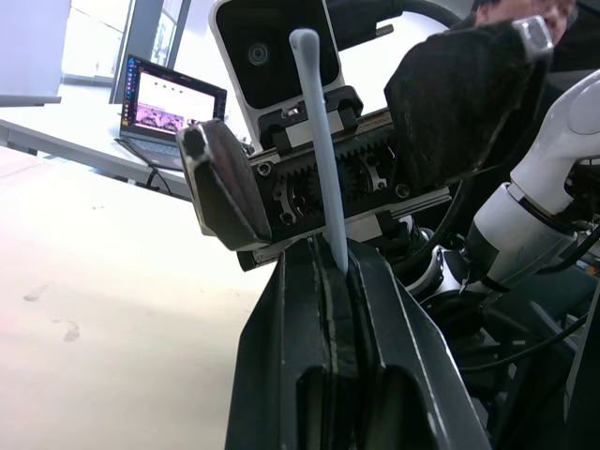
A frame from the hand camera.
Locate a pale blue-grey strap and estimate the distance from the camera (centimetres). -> column 317, row 141, 7.3 cm
